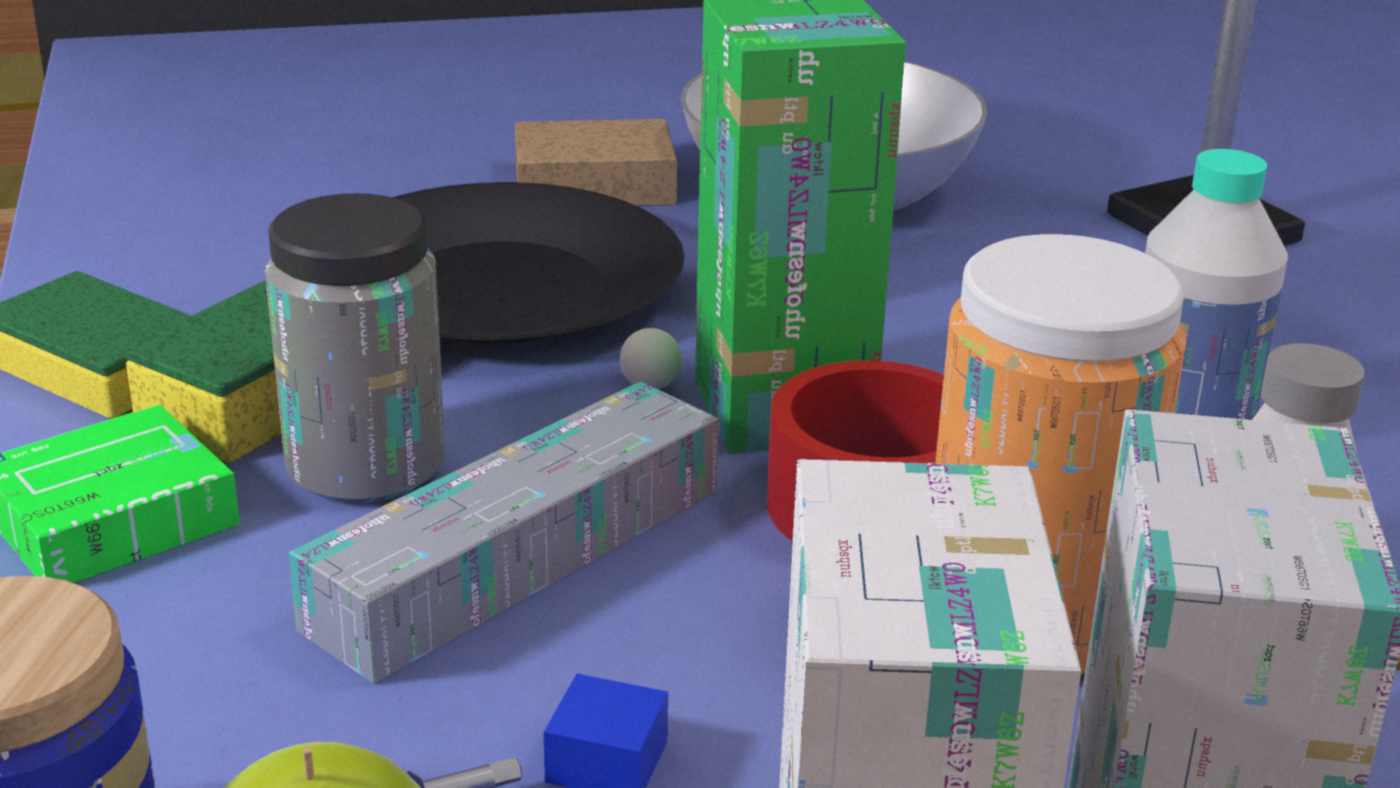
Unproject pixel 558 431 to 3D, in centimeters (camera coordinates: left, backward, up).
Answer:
(6.0, -78.8, -1.6)

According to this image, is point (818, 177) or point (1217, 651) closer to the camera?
point (1217, 651)

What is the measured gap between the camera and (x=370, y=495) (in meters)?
0.80

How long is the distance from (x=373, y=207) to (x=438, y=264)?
0.734 feet

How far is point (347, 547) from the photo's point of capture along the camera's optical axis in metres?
0.71

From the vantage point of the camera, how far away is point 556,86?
4.181 ft

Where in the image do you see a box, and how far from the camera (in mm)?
(112, 495), 757 mm

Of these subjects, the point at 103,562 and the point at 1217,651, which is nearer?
the point at 1217,651

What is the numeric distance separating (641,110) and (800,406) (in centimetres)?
47.7

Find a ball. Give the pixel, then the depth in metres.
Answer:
[651, 358], 0.881 metres

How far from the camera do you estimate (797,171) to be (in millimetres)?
787

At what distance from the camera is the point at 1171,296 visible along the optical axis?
0.65 m

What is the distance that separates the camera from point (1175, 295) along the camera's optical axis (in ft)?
2.15

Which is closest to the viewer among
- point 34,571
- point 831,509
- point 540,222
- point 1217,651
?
point 1217,651

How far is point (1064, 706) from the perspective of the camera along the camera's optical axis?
0.47m

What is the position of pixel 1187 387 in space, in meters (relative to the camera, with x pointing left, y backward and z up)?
(-0.220, -0.836, 0.003)

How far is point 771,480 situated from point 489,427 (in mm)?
149

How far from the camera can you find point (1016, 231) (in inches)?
42.37

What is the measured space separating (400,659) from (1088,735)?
0.27m
